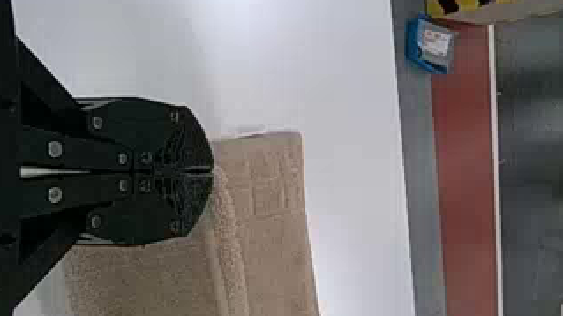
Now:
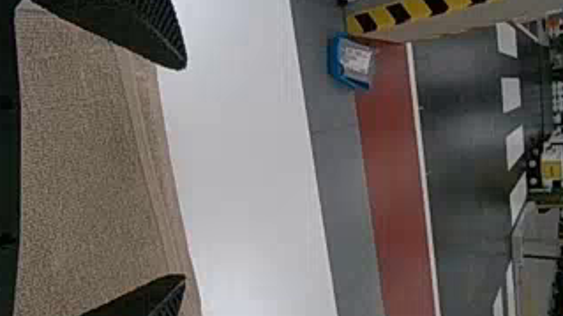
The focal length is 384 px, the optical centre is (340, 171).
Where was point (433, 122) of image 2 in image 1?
[511, 110]
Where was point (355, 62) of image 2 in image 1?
[433, 45]
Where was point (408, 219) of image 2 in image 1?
[477, 208]
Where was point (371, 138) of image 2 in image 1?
[444, 123]
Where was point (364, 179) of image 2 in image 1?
[434, 164]
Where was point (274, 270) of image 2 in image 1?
[361, 240]
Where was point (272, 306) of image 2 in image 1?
[358, 270]
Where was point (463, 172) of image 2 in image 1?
[540, 163]
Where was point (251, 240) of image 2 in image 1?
[344, 211]
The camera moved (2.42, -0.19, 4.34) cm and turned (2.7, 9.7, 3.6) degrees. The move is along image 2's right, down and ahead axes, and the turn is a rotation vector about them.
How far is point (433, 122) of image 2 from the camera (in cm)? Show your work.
Match in image 1: (511, 110)
Lens distortion: small
Corrected for the turn = (511, 110) rotated by (-2.7, -9.7, -3.6) degrees = (434, 123)
Shift in x = 434 − 433 = 1 px, too small to triangulate
Estimated depth ≈ 321.9 cm
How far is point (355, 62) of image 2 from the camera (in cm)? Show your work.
Match in image 1: (433, 45)
Lens distortion: small
Corrected for the turn = (433, 45) rotated by (-2.7, -9.7, -3.6) degrees = (358, 64)
Shift in x = 358 − 355 = 3 px, too small to triangulate
Estimated depth ≈ 193.1 cm
